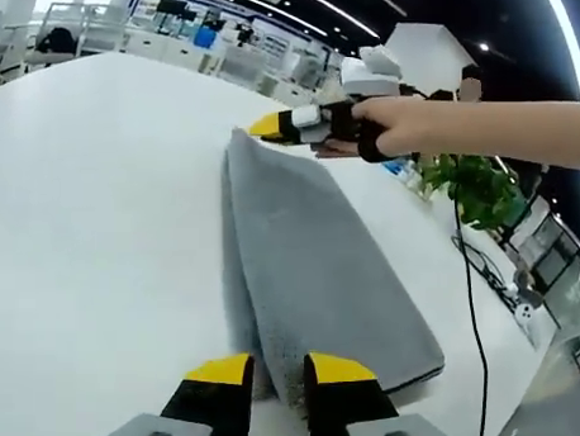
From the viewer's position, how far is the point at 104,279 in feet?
0.455

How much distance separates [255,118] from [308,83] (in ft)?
10.097

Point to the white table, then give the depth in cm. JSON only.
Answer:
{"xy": [58, 242], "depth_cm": 13.5}

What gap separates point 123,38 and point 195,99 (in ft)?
7.726

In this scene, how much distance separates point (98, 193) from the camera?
0.623ft

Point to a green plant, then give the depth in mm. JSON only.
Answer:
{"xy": [480, 185], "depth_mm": 649}

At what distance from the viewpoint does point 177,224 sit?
0.702 ft

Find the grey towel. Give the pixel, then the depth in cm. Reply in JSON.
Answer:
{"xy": [312, 268], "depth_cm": 21.3}

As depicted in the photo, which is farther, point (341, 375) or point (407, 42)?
point (407, 42)

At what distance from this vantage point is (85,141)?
0.770 feet

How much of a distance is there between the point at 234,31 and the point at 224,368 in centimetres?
370.5

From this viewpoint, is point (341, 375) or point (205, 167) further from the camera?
point (205, 167)

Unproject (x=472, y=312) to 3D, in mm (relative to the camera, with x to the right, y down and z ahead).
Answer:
(314, 156, 360)

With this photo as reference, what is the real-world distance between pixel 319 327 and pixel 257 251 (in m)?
0.072

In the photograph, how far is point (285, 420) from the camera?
0.123m

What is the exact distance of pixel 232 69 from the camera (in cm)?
235.4

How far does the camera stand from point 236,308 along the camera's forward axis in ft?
0.577

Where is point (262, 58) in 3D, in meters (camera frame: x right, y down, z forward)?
(-0.280, -1.650, 2.428)

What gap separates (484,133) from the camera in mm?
193

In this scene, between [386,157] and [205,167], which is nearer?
[386,157]
